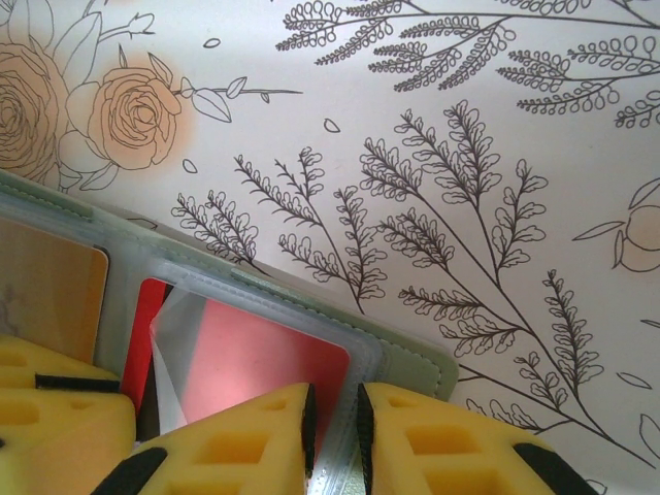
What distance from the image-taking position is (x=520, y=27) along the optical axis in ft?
0.263

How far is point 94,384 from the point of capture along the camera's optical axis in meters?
0.102

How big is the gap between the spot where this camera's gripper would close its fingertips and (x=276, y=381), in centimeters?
1.5

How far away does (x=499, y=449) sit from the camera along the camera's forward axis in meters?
0.061

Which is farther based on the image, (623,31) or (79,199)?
(79,199)

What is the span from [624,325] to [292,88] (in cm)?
8.8

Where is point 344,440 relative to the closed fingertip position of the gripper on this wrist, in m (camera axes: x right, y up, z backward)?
(0.002, -0.010, 0.000)

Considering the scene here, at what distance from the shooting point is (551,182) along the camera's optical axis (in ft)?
0.269

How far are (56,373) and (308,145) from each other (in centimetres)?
8.4

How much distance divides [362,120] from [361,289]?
1.51 inches

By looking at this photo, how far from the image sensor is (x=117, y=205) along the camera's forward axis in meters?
0.108

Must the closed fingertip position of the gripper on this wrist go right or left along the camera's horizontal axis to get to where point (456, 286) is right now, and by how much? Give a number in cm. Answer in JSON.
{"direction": "right", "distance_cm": 2.6}

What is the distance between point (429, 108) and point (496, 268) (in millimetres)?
37

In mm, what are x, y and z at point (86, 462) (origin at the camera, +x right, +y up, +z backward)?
(-52, -46, -84)

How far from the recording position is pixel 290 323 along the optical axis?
0.093m

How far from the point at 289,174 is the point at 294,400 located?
0.050m

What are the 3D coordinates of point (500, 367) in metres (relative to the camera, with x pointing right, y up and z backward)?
(0.037, -0.027, -0.089)

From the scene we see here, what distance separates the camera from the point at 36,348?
10.7 centimetres

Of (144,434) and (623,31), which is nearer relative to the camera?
(623,31)

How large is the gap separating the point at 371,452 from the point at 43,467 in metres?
0.060

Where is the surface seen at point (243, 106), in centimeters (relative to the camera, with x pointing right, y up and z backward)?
(-2.1, 3.4, -9.6)

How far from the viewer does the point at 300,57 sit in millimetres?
91

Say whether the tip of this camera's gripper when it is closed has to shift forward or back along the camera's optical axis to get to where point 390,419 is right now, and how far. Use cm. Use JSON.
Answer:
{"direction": "back", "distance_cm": 2.2}

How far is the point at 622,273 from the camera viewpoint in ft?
0.265
